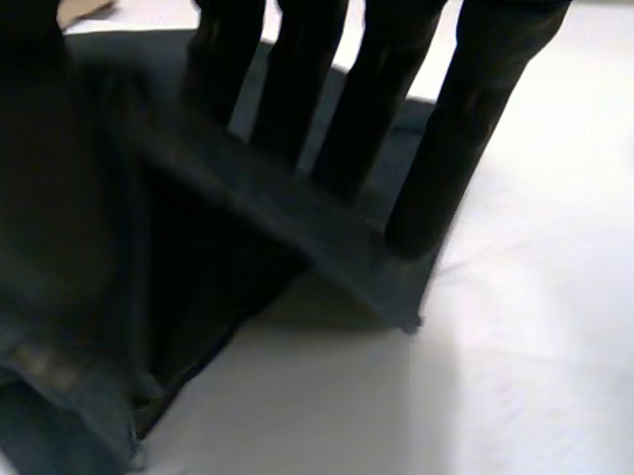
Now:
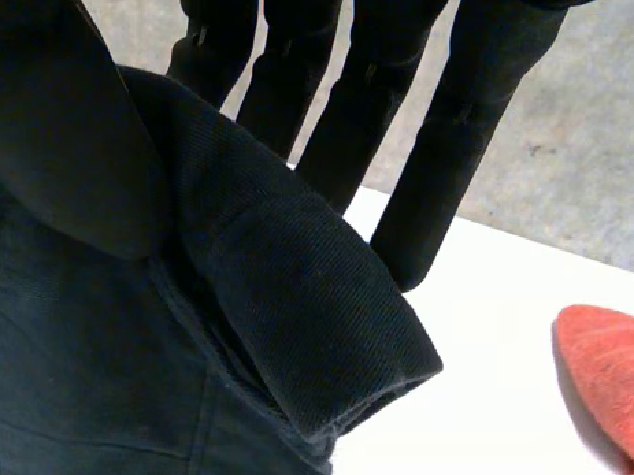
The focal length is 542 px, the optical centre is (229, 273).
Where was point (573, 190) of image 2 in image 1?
out of view
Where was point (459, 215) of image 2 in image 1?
out of view
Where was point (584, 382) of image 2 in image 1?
out of view
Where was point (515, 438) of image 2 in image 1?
out of view
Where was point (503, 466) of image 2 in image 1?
out of view
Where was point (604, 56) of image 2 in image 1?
out of view
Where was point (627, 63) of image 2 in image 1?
out of view
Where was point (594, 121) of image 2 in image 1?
out of view
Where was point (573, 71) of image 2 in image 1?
out of view
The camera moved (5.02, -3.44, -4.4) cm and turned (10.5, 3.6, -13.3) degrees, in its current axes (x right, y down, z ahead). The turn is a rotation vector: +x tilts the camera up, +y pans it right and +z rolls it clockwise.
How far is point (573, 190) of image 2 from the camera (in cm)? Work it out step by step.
Match in image 1: out of view, so can't triangulate
Depth by eye ≈ 64.3 cm
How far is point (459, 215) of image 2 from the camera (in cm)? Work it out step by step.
Match in image 1: out of view, so can't triangulate
Depth by eye ≈ 70.0 cm
